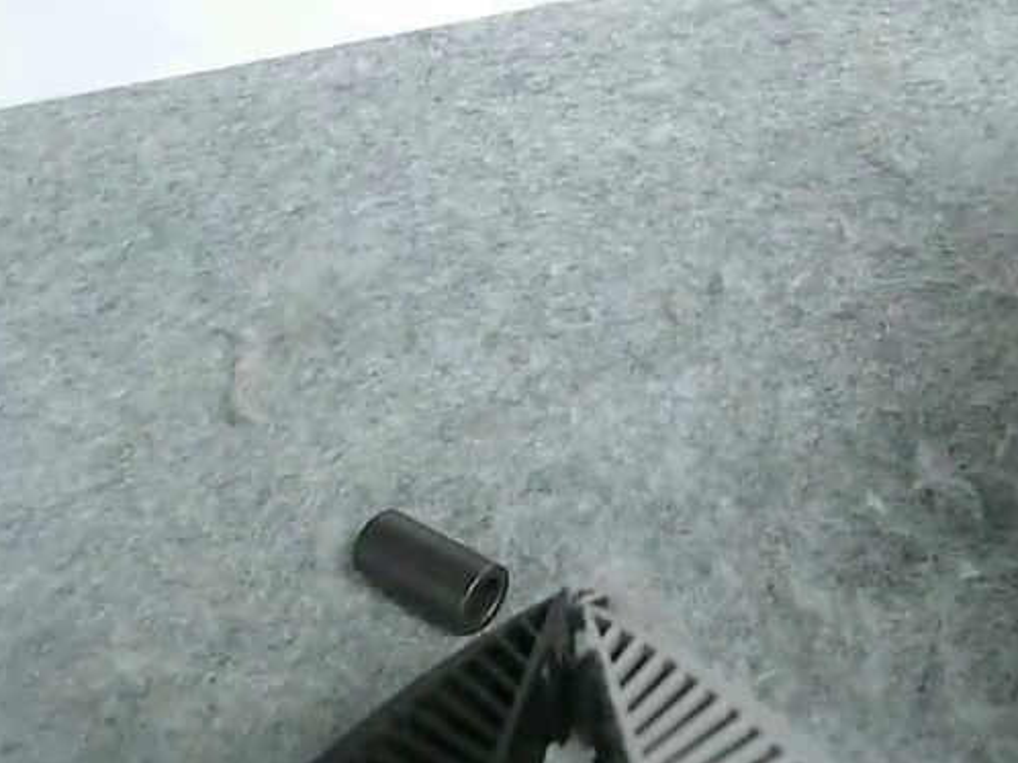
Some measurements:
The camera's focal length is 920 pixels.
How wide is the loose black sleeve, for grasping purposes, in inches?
I'd say 0.8 in.

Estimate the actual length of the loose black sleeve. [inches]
I make the loose black sleeve about 1.5 in.

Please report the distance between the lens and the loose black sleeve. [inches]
It's about 8.2 in away.

